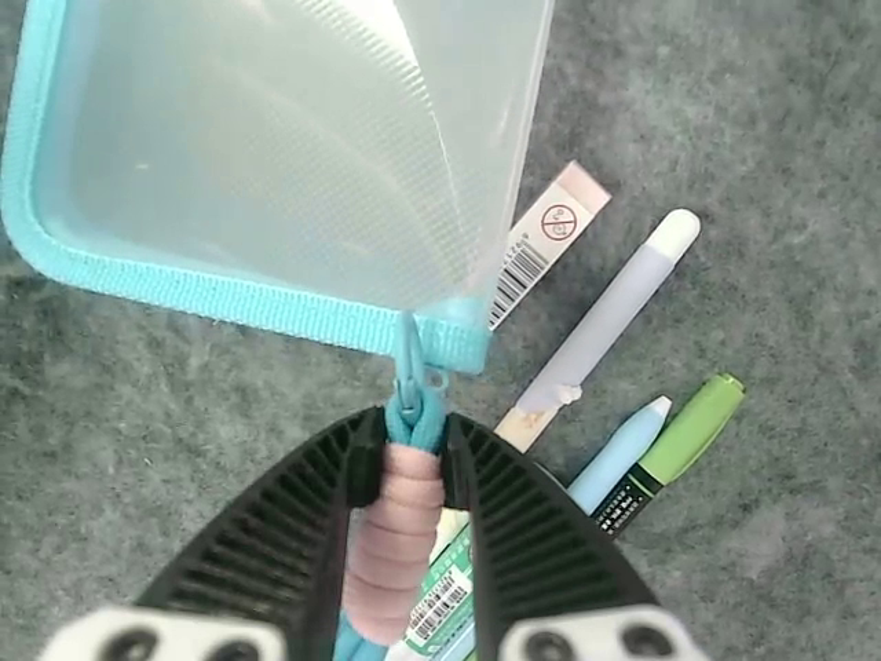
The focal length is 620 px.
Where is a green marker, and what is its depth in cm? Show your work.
Location: (705, 416)
Endpoints: (655, 442), (686, 469)
Size in pixels = √((686 − 655)² + (469 − 442)²) = 41 px
Real size ≈ 1.3 cm
Depth = focal length × real size ÷ size in pixels = 620 × 1.3 ÷ 41 = 19.7 cm
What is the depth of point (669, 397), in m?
0.205
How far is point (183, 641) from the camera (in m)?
0.071
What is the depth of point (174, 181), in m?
0.185
